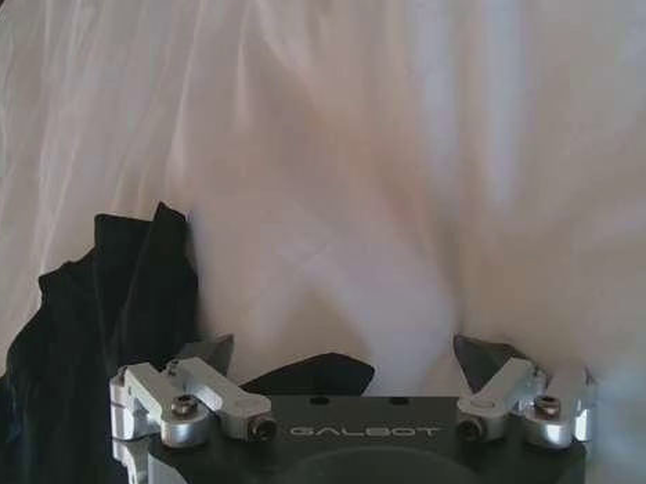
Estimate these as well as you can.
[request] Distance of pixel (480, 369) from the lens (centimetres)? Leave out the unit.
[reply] 15.8
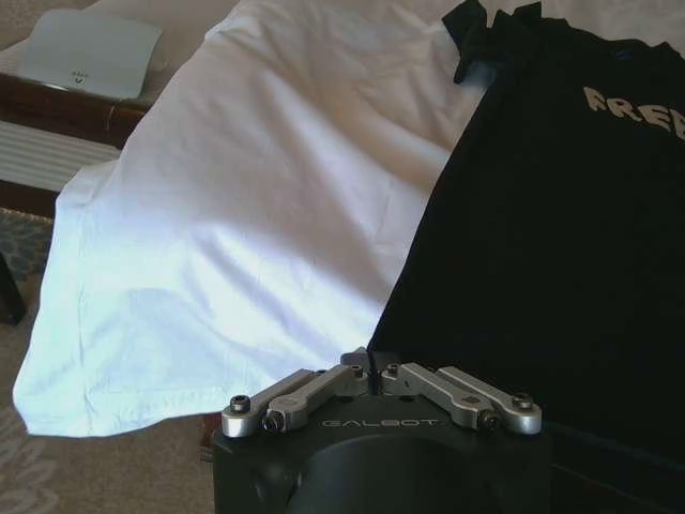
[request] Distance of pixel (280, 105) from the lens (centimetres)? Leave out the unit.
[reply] 35.7
